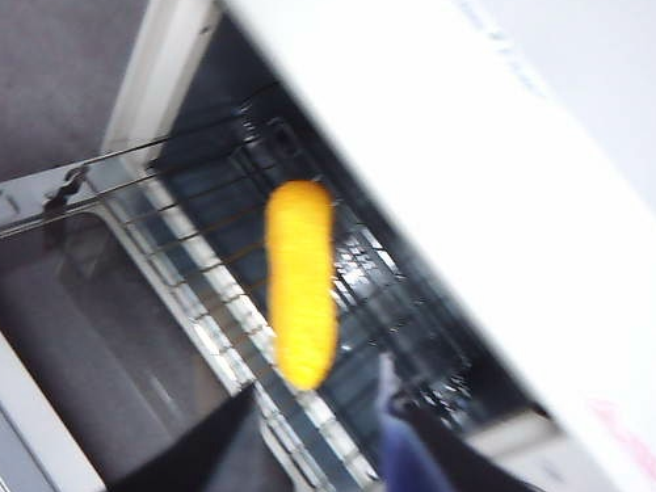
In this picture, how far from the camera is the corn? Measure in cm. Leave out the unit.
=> 34.2
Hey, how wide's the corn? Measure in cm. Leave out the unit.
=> 3.6
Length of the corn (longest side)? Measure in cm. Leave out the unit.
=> 12.5
